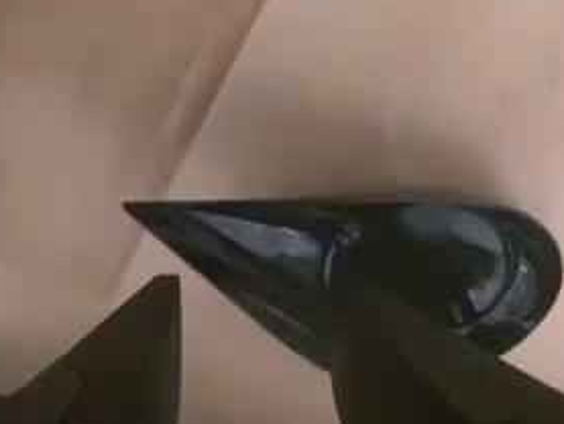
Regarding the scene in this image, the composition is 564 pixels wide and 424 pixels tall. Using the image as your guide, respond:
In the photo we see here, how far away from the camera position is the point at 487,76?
123 mm

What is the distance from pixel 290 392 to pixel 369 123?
0.072 m

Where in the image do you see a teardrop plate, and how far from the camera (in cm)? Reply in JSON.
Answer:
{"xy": [406, 253], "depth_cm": 13.1}

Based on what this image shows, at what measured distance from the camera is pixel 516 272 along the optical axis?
0.453 ft

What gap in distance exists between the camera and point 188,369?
151 mm

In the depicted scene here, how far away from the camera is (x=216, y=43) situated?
0.362ft

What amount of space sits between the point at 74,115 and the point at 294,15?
0.137 feet

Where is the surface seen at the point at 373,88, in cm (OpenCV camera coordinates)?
(1.6, -2.2, 12.0)

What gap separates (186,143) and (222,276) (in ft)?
0.087

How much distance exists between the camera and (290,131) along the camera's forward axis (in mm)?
122

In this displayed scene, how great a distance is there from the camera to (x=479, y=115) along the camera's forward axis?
12.7 centimetres

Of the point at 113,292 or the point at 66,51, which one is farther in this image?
the point at 113,292

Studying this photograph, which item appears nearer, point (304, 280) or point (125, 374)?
point (125, 374)

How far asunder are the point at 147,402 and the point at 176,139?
0.197 ft

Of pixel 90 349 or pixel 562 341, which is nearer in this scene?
pixel 90 349

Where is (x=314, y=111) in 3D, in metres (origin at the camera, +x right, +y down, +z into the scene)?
(0.005, -0.018, 0.121)

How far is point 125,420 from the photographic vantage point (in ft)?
0.197

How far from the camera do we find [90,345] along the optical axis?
75 millimetres
